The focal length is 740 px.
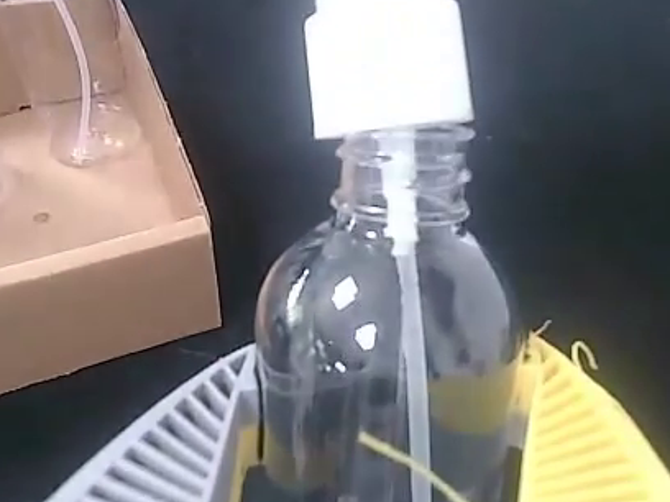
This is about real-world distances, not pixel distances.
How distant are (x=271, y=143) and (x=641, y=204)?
0.592ft

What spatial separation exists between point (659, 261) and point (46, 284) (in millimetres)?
248

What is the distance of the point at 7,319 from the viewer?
24.0cm

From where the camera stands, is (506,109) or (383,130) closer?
(383,130)

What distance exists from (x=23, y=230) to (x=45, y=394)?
0.087 m

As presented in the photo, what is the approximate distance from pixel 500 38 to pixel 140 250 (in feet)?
0.932

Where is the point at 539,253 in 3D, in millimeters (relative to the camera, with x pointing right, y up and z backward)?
(90, -1, -325)

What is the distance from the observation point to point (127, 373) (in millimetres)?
276

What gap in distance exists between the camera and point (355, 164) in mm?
108

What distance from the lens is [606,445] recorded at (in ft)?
0.325

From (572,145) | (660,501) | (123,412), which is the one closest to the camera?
(660,501)

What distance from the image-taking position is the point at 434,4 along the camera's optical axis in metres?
0.103

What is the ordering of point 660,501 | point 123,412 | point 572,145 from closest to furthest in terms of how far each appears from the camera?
point 660,501 < point 123,412 < point 572,145

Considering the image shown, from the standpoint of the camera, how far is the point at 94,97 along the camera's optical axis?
0.329m

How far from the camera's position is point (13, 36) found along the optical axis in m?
0.290

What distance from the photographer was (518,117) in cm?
39.0

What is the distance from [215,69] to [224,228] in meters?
0.121

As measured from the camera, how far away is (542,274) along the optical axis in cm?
31.7

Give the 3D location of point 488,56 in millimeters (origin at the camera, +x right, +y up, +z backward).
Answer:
(88, 112, -426)

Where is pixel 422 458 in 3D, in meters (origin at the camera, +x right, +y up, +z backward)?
(0.013, -0.030, -0.110)

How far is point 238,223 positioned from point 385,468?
0.232 m

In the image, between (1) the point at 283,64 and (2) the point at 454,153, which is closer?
(2) the point at 454,153

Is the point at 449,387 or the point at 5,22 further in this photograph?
the point at 5,22
